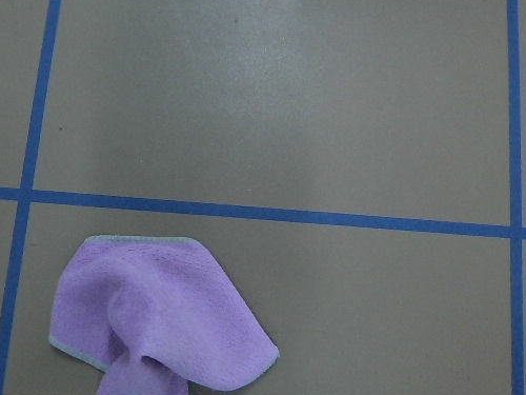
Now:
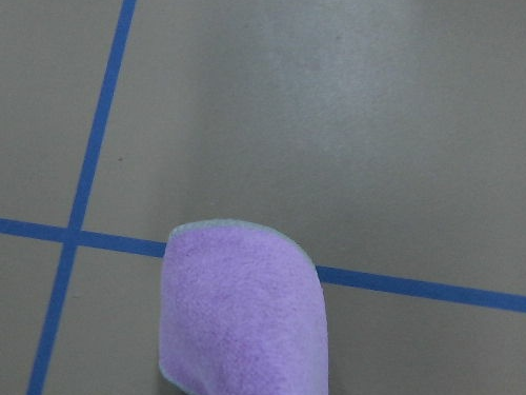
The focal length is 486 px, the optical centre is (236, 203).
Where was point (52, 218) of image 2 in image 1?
[6, 181]
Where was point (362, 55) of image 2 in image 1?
[256, 34]
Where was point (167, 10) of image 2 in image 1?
out of view
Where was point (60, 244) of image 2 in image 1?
[15, 202]
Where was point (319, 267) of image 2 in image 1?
[230, 205]
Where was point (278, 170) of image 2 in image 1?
[193, 131]
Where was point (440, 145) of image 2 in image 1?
[319, 105]
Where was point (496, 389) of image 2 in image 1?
[364, 285]
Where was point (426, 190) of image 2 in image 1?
[309, 140]
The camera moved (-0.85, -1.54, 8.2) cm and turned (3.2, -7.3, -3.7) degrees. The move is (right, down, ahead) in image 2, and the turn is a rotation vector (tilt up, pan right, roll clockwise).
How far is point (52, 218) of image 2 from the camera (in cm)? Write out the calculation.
In image 1: (6, 181)
Lens distortion: small
With the camera's turn undone = (6, 181) rotated by (-3.2, 7.3, 3.7) degrees = (79, 196)
Shift in x = 79 - 52 = 27 px
Pixels from centre = 79 - 236 = -157 px
Depth = (focal length * move right - pixels from centre * move ahead) / shift = (486 * (-0.85) - (-157) * 8.2) / 27 = (-413.1 - (-1287.4)) / 27 = 874.3 / 27 = 32.4 cm
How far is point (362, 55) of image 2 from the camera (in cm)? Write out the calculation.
In image 1: (256, 34)
Lens distortion: small
With the camera's turn undone = (256, 34) rotated by (-3.2, 7.3, 3.7) degrees = (328, 65)
Shift in x = 328 - 362 = -34 px
Pixels from centre = 328 - 236 = 92 px
Depth = (focal length * move right - pixels from centre * move ahead) / shift = (486 * (-0.85) - 92 * 8.2) / (-34) = (-413.1 - 754.4) / (-34) = -1167.5 / (-34) = 34.3 cm
